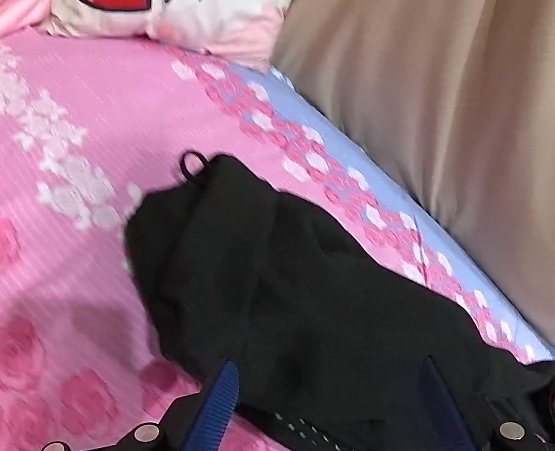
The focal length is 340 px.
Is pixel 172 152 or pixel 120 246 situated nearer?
pixel 120 246

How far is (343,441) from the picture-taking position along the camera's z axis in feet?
0.644

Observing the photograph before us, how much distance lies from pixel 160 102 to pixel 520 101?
45.1 centimetres

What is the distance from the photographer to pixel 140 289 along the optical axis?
8.02 inches

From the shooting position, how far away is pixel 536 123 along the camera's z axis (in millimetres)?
365

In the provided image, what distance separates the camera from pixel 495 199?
47.1 cm

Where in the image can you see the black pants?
[306,304]

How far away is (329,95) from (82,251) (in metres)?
0.483

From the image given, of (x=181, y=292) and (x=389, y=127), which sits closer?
(x=181, y=292)

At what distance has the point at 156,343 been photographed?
18.8cm

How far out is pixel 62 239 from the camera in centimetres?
19.2

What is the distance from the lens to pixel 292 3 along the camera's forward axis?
1.630 ft

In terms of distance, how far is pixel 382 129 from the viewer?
539mm

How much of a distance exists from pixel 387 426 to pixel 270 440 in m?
0.093

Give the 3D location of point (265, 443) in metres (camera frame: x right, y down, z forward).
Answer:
(-0.012, 0.131, 0.181)

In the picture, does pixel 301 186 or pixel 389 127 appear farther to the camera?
pixel 389 127

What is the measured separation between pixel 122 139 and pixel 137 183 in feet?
0.174

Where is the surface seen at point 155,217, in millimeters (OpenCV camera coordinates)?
(-81, -7, 219)
